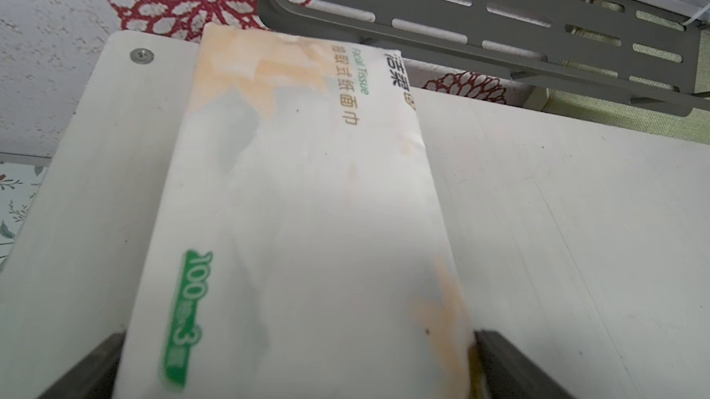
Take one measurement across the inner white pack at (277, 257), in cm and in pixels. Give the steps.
Actual size ≈ 7.7 cm
Edge pixels: (151, 239), (458, 284)
Size in the image = √((458 - 151)² + (284 - 239)²) = 310 px
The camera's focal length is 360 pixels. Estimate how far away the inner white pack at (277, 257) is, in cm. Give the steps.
Depth = focal length × actual size / size in the image = 360 × 7.7 / 310 = 8.9 cm
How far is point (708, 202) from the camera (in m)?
0.25
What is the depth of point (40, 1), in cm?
35.9
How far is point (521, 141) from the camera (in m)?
0.24
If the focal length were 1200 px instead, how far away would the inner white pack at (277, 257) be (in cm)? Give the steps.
Depth = focal length × actual size / size in the image = 1200 × 7.7 / 310 = 29.8 cm
